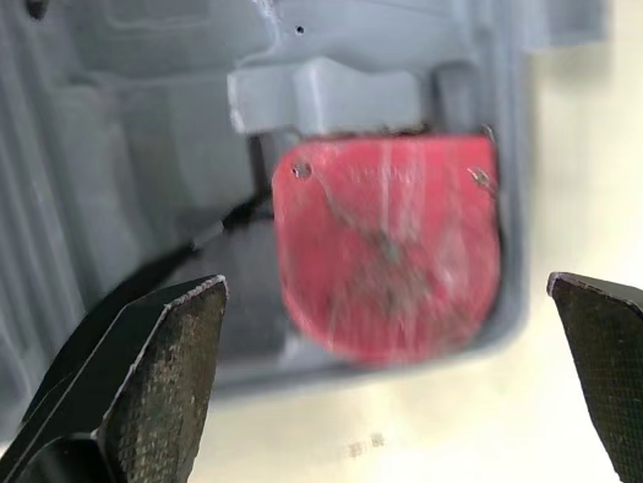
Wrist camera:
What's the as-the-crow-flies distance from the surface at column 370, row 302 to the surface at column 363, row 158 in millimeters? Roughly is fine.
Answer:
33
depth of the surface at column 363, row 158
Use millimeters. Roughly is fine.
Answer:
107
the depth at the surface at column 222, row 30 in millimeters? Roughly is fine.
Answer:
126
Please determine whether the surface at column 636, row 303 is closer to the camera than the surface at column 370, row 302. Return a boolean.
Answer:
True
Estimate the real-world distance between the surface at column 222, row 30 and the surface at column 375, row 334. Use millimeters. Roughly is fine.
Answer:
86
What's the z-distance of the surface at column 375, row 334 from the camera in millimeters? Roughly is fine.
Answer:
113
